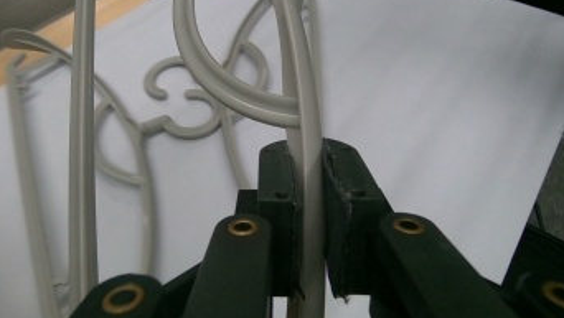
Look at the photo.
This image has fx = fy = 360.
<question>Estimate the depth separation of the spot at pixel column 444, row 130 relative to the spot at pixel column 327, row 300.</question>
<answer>8.8 centimetres</answer>
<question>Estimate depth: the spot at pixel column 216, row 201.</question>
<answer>30.2 centimetres</answer>
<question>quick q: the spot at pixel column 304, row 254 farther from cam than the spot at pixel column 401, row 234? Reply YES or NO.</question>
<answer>YES</answer>
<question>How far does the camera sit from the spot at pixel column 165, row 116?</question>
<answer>34.4 centimetres</answer>
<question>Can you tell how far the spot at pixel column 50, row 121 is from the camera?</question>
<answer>35.1 centimetres</answer>
